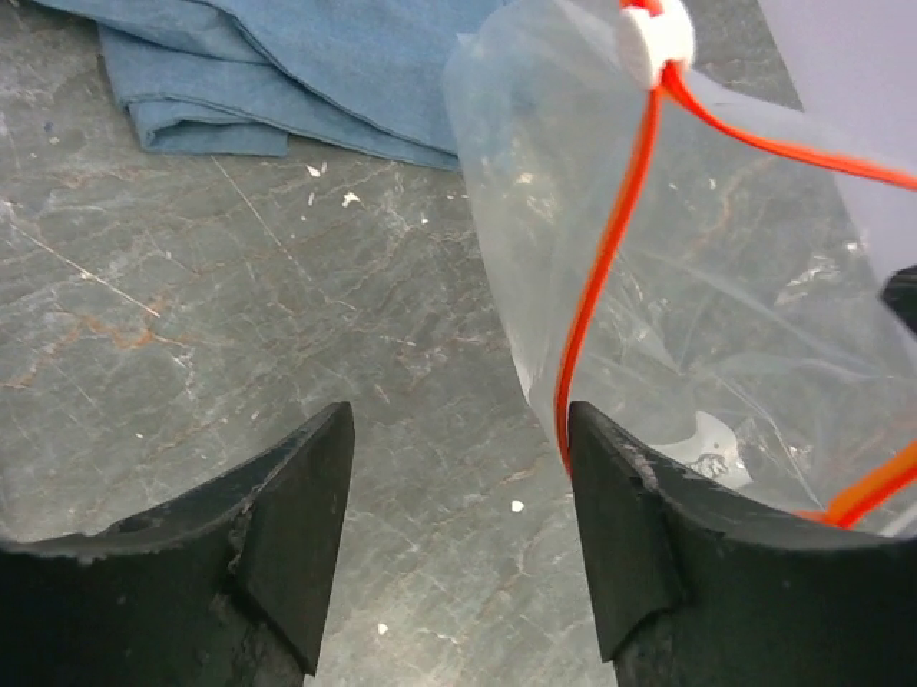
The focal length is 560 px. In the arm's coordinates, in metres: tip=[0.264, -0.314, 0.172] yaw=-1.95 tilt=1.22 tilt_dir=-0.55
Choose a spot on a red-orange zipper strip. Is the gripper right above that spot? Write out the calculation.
Red-orange zipper strip: pixel (609, 258)
Going straight down, the gripper lands at: (331, 463)
Gap right in the image ≈ 0.184 m
Gap up in the image ≈ 0.148 m
Image right, in the arm's axes = (cos(yaw), sin(yaw)) = (cos(-1.95), sin(-1.95)) = (-0.370, -0.929)
Image up, in the arm's axes = (-sin(yaw), cos(yaw)) = (0.929, -0.370)
Move = gap right · image right + gap up · image up = 0.184 · (-0.370, -0.929) + 0.148 · (0.929, -0.370) = (0.069, -0.226) m
Target = tip + move = (0.264, -0.314) + (0.069, -0.226) = (0.333, -0.540) m
Distance to move = √(0.069² + (-0.226)²) = 0.236 m
Lined up (within 0.02 m)? 0.236 ≥ 0.02, so no
